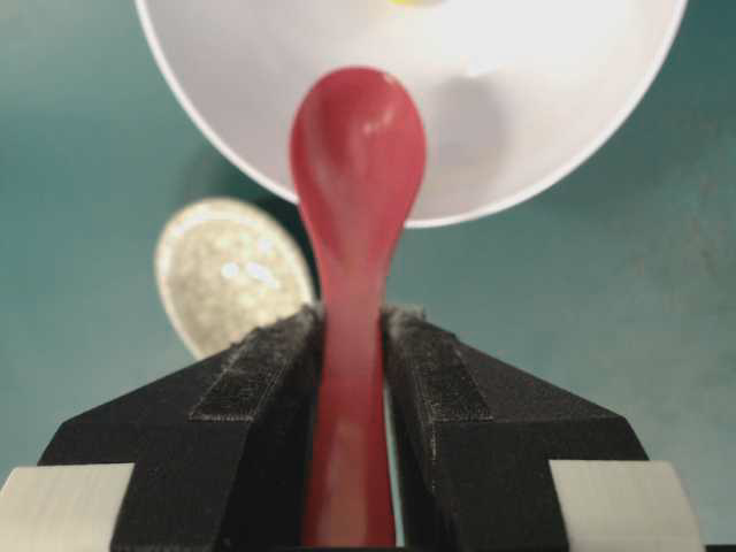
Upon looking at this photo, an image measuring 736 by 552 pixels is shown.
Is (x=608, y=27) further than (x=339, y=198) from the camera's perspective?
Yes

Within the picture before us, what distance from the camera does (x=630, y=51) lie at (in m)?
0.206

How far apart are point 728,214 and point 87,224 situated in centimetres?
26.1

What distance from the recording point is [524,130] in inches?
9.04

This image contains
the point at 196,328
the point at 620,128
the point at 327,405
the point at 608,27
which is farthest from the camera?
the point at 196,328

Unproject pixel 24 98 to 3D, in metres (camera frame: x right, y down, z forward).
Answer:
(-0.142, -0.079, 0.312)

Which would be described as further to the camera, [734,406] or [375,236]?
[734,406]

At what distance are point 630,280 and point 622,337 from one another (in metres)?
0.025

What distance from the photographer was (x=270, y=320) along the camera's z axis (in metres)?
0.310

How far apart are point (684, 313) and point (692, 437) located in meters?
0.057

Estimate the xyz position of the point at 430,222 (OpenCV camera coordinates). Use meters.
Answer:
(0.020, -0.019, 0.227)

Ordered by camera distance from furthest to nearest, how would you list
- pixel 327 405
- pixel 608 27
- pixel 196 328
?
pixel 196 328, pixel 608 27, pixel 327 405

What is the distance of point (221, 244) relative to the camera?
0.298 meters

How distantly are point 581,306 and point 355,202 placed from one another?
0.149m

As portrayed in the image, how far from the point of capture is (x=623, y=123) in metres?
0.262

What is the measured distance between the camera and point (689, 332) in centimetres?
28.7

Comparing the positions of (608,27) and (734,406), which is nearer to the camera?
(608,27)

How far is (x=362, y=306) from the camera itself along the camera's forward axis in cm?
16.3

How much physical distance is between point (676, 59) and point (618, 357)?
115 millimetres

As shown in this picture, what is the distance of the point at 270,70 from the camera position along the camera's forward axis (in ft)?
0.820

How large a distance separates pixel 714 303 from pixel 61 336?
29.2 cm

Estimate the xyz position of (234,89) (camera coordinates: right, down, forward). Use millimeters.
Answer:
(-42, -63, 240)

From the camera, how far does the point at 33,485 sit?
76mm
